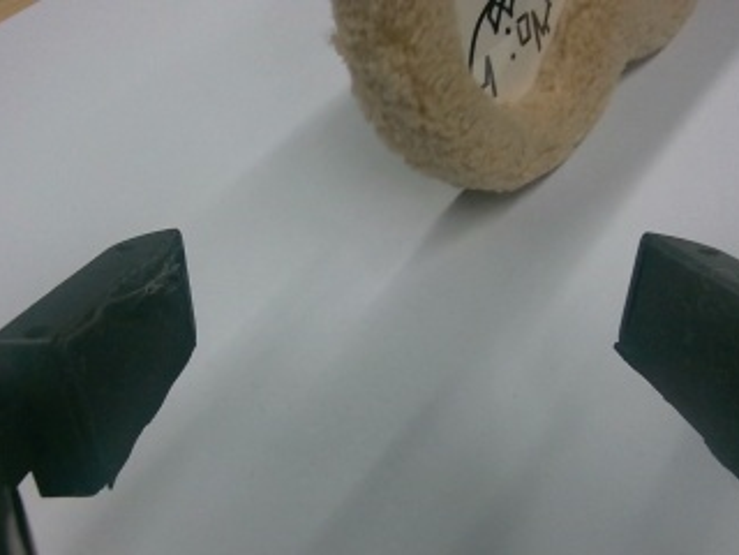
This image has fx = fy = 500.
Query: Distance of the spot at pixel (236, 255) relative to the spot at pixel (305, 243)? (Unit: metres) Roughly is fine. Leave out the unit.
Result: 0.03
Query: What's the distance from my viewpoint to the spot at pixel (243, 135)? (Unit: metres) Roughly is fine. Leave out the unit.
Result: 0.23
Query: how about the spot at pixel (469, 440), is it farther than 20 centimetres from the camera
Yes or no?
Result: No
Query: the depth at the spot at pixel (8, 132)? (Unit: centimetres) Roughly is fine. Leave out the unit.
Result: 26
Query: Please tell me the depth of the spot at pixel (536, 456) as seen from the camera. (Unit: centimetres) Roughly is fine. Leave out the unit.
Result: 13
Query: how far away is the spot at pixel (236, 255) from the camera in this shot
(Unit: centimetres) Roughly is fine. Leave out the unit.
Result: 19
